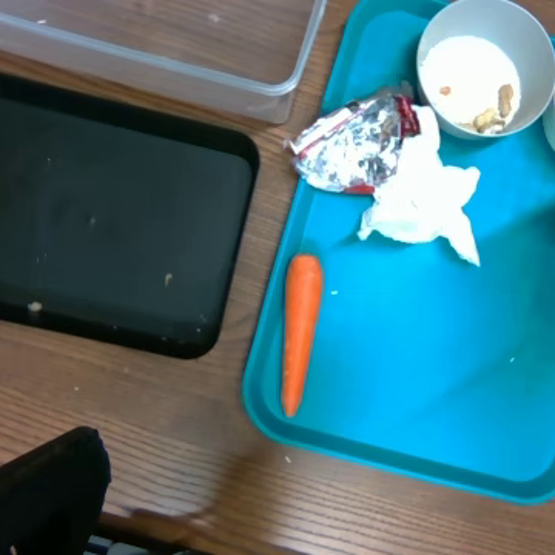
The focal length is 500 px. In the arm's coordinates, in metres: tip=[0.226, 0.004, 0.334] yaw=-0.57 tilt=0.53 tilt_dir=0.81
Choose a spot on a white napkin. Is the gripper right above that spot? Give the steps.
White napkin: at (417, 215)
Spot straight below the gripper: (299, 342)
Error right in the image ≈ 0.094 m
Error up in the image ≈ 0.107 m
Image right, in the arm's axes = (cos(yaw), sin(yaw)) = (cos(-0.57), sin(-0.57)) = (0.842, -0.540)
Image up, in the arm's axes = (-sin(yaw), cos(yaw)) = (0.540, 0.842)
Move = error right * image right + error up * image up = 0.094 * (0.842, -0.540) + 0.107 * (0.540, 0.842) = (0.137, 0.039) m
Target = tip + move = (0.226, 0.004) + (0.137, 0.039) = (0.363, 0.043) m
Distance to move = sqrt(0.137^2 + 0.039^2) = 0.142 m
Lined up (within 0.02 m)? 0.142 >= 0.02, so no
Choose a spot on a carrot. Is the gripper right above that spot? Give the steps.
Carrot: at (304, 276)
Spot straight below the gripper: (299, 342)
Error right in the image ≈ 0.003 m
Error up in the image ≈ 0.054 m
Image right, in the arm's axes = (cos(yaw), sin(yaw)) = (cos(-0.57), sin(-0.57)) = (0.842, -0.540)
Image up, in the arm's axes = (-sin(yaw), cos(yaw)) = (0.540, 0.842)
Move = error right * image right + error up * image up = 0.003 * (0.842, -0.540) + 0.054 * (0.540, 0.842) = (0.032, 0.044) m
Target = tip + move = (0.226, 0.004) + (0.032, 0.044) = (0.258, 0.048) m
Distance to move = sqrt(0.032^2 + 0.044^2) = 0.054 m
Lined up (within 0.02 m)? 0.054 >= 0.02, so no
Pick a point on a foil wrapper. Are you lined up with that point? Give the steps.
Foil wrapper: at (346, 148)
Spot straight below the gripper: (299, 342)
Error right in the image ≈ 0.035 m
Error up in the image ≈ 0.160 m
Image right, in the arm's axes = (cos(yaw), sin(yaw)) = (cos(-0.57), sin(-0.57)) = (0.842, -0.540)
Image up, in the arm's axes = (-sin(yaw), cos(yaw)) = (0.540, 0.842)
Move = error right * image right + error up * image up = 0.035 * (0.842, -0.540) + 0.160 * (0.540, 0.842) = (0.116, 0.116) m
Target = tip + move = (0.226, 0.004) + (0.116, 0.116) = (0.342, 0.120) m
Distance to move = sqrt(0.116^2 + 0.116^2) = 0.164 m
Lined up (within 0.02 m)? 0.164 >= 0.02, so no
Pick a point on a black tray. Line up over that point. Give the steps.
Black tray: at (60, 216)
Spot straight below the gripper: (299, 342)
Error right in the image ≈ -0.201 m
Error up in the image ≈ 0.103 m
Image right, in the arm's axes = (cos(yaw), sin(yaw)) = (cos(-0.57), sin(-0.57)) = (0.842, -0.540)
Image up, in the arm's axes = (-sin(yaw), cos(yaw)) = (0.540, 0.842)
Move = error right * image right + error up * image up = -0.201 * (0.842, -0.540) + 0.103 * (0.540, 0.842) = (-0.114, 0.195) m
Target = tip + move = (0.226, 0.004) + (-0.114, 0.195) = (0.112, 0.199) m
Distance to move = sqrt((-0.114)^2 + 0.195^2) = 0.226 m
Already lined up (within 0.02 m)? 0.226 >= 0.02, so no
